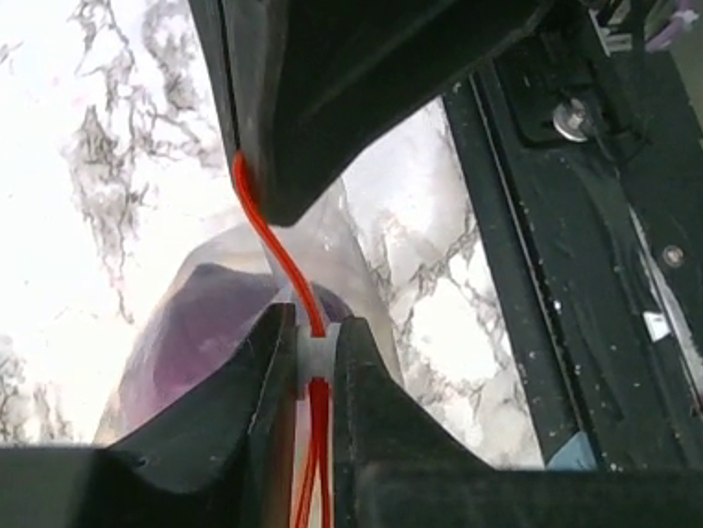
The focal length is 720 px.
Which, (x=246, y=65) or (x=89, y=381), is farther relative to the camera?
(x=89, y=381)

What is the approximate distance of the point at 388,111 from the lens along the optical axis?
0.156 metres

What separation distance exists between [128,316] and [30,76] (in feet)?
0.540

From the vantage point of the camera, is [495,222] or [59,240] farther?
[495,222]

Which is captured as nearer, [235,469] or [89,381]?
[235,469]

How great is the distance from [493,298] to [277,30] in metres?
0.301

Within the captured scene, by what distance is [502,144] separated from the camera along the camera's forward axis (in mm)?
433

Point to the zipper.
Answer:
(294, 270)

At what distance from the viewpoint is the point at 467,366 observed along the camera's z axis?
38.0cm

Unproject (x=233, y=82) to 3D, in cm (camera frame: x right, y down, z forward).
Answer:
(-2.3, -3.5, 13.9)

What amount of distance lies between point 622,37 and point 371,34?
1.263ft

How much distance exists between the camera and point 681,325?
15.58 inches

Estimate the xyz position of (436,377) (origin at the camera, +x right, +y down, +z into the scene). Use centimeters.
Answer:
(4.4, 5.9, 37.7)

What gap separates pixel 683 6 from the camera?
0.468 m

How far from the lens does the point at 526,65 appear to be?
444mm

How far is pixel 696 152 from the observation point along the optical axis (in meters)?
0.434

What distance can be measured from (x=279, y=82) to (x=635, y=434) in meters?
0.318

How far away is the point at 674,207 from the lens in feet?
1.376
